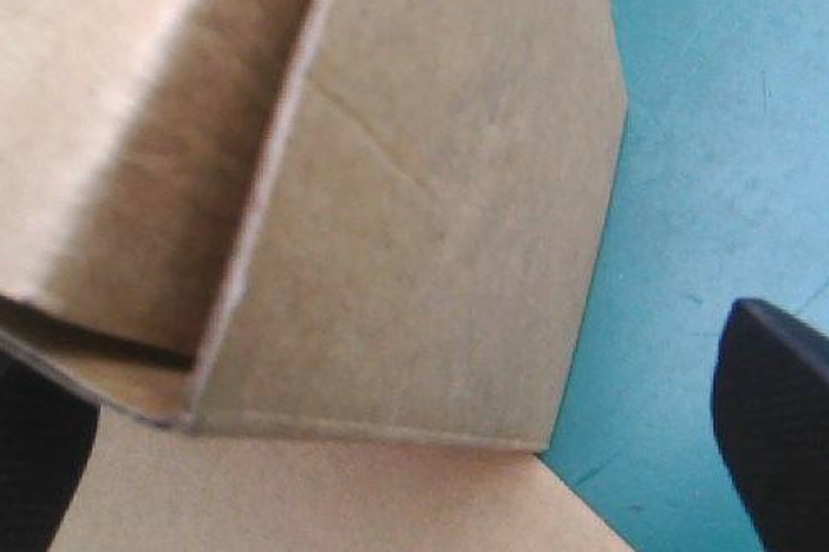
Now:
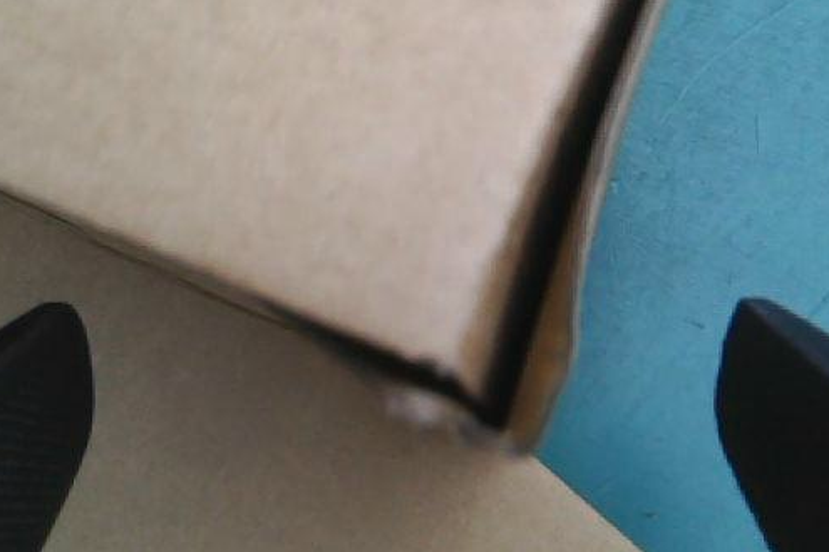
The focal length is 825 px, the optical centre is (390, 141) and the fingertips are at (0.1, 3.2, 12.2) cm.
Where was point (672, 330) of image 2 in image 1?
[668, 306]
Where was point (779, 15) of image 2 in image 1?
out of view
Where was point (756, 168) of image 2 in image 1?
[762, 125]
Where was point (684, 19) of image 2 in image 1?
out of view
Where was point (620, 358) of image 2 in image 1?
[610, 336]
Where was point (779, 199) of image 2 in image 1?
[788, 159]
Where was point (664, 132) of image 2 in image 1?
[662, 92]
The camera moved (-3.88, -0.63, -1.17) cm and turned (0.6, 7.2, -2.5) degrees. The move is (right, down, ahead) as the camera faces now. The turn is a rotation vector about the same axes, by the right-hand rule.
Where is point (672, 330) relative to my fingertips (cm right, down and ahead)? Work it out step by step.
Match in image 1: (668, 306)
Lens distortion: small
With the camera's turn undone = (668, 306) rotated by (-0.6, -7.2, 2.5) degrees = (550, 319)
Shift in x = 550 - 672 = -122 px
Pixels from centre = 550 - 390 = 160 px
Depth = (focal length * move right - pixels from centre * move ahead) / shift = (825 * (-3.88) - 160 * (-1.17)) / (-122) = (-3201 - (-187.2)) / (-122) = -3013.8 / (-122) = 24.7 cm
Right of the camera = (x - centre x) * depth / focal length = (672 - 390) * 24.7 / 825 = 8.4 cm
Down from the camera = (y - centre y) * depth / focal length = (330 - 141) * 24.7 / 825 = 5.7 cm
Offset = (right, down, depth) - fingertips = (8.4, 5.7, 24.7) - (0.1, 3.2, 12.2) = (8.3, 2.5, 12.5) cm
Between the fingers? no
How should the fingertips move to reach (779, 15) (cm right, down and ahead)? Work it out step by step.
Match in image 1: out of view, so can't triangulate
Depth ~ 27.8 cm
Right of the camera = (x - centre x) * depth / focal length = (779 - 390) * 27.8 / 825 = 13.1 cm
Down from the camera = (y - centre y) * depth / focal length = (15 - 141) * 27.8 / 825 = -4.2 cm
Offset = (right, down, depth) - fingertips = (13.1, -4.2, 27.8) - (0.1, 3.2, 12.2) = (13.0, -7.4, 15.6) cm
Between the fingers? no
